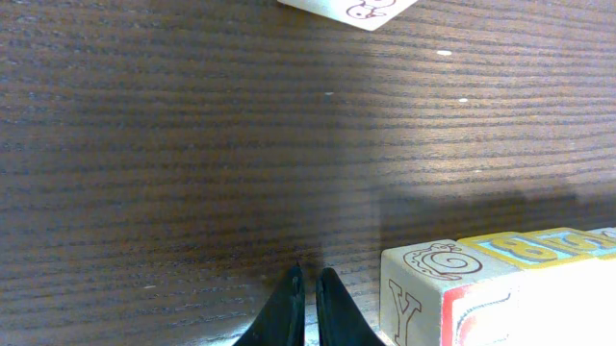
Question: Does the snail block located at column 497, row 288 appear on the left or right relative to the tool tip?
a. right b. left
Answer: a

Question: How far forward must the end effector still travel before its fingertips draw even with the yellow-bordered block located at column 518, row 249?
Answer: 0.010 meters.

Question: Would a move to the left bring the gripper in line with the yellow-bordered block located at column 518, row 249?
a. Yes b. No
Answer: b

